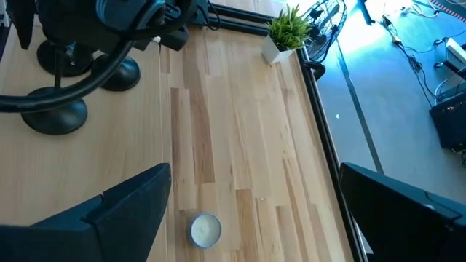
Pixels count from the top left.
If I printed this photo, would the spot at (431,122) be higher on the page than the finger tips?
yes
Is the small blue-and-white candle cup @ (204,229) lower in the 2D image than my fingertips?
yes
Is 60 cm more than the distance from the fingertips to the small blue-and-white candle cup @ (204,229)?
yes
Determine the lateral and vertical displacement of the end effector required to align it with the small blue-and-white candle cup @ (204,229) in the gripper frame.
left: 7.2 cm / down: 27.3 cm
